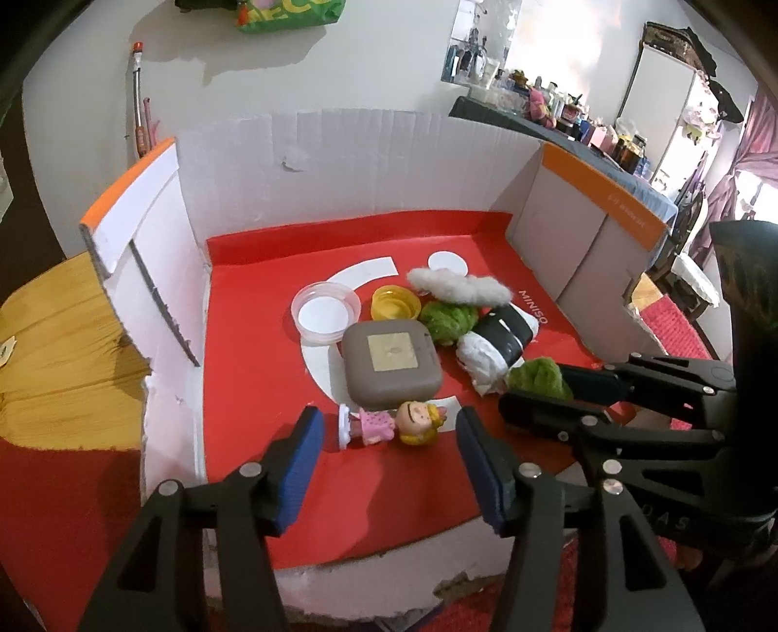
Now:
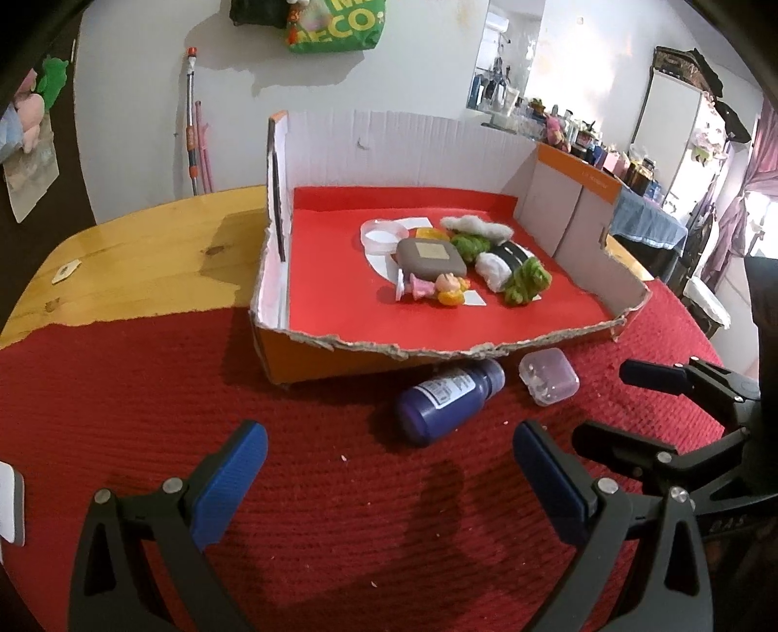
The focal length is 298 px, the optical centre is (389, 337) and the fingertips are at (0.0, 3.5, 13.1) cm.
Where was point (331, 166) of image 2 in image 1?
[250, 201]
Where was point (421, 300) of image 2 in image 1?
[375, 444]
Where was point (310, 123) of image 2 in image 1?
[211, 146]
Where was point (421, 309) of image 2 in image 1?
[376, 458]
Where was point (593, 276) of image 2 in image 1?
[610, 341]
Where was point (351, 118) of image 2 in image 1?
[268, 129]
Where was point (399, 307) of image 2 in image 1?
[344, 457]
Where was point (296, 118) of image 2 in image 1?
[190, 145]
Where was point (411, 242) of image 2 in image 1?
[362, 335]
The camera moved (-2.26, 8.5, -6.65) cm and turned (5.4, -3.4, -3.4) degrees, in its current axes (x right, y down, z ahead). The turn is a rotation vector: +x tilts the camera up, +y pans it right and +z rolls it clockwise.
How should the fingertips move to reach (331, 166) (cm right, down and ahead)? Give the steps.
Match in image 1: (250, 201)
Lens distortion: too large to triangulate
Estimated depth ≈ 24.8 cm
Right of the camera ≈ -5.5 cm
Down from the camera ≈ -16.4 cm
Offset = (right, down, depth) - fingertips = (-5.5, -16.4, 24.8) - (0.0, 3.5, 13.1) = (-5.5, -19.9, 11.7) cm
Would the fingertips close on that exact spot? no
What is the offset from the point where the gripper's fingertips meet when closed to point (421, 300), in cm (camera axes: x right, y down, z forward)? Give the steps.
Match in image 1: (375, 444)
Lens distortion: small
Corrected for the turn = (375, 444) rotated by (-5.4, 3.4, 3.4) degrees = (385, 476)
Shift in y = 476 - 300 = 176 px
Pixels from centre = 476 - 337 = 139 px
Depth = (focal length * move down - pixels from centre * move ahead) / shift = (298 * 8.5 - 139 * (-6.65)) / 176 = (2533 - (-924.35)) / 176 = 3457.35 / 176 = 19.6 cm
Right of the camera = (x - centre x) * depth / focal length = (421 - 389) * 19.6 / 298 = 2.1 cm
Down from the camera = (y - centre y) * depth / focal length = (300 - 337) * 19.6 / 298 = -2.4 cm
Offset = (right, down, depth) - fingertips = (2.1, -2.4, 19.6) - (0.0, 3.5, 13.1) = (2.1, -5.9, 6.5) cm
Would the fingertips close on that exact spot? no
